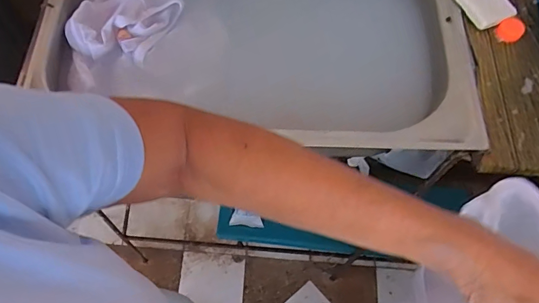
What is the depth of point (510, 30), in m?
0.562
